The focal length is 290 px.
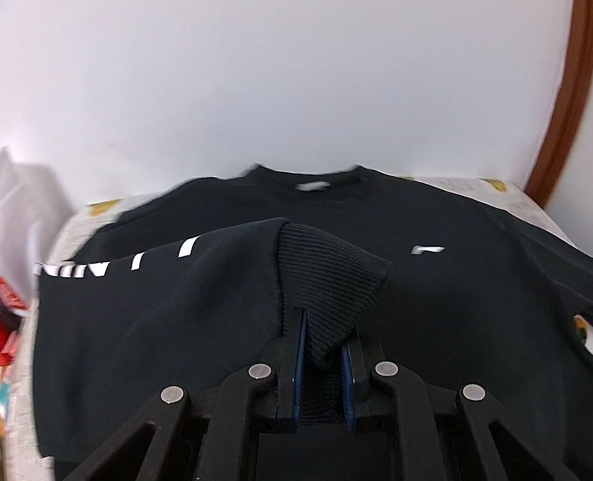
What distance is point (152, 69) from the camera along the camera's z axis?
1.019 ft

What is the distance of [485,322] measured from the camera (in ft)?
0.76

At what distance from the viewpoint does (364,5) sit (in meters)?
0.30

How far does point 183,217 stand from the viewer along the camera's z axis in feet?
1.15

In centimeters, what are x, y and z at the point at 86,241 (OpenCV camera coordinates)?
(-28.2, 0.1, 30.8)

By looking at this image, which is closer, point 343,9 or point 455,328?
point 455,328

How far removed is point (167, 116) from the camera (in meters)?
0.36

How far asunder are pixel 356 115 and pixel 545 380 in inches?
16.74

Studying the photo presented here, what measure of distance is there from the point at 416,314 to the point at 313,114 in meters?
0.31

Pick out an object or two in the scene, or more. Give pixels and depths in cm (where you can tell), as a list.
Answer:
- sleeve (162,291)
- black sweatshirt (464,314): 24.1 cm

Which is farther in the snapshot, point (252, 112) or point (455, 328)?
point (252, 112)

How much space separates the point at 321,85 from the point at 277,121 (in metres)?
0.08

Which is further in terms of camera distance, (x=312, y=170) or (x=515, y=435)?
(x=312, y=170)

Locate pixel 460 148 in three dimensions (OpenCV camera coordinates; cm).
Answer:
(31.1, -18.0, 46.7)

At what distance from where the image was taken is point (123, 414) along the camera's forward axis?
14.6 centimetres

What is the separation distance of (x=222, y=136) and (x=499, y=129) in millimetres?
532

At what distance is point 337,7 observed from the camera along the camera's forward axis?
0.984 ft

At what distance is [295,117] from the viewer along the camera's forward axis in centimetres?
39.7
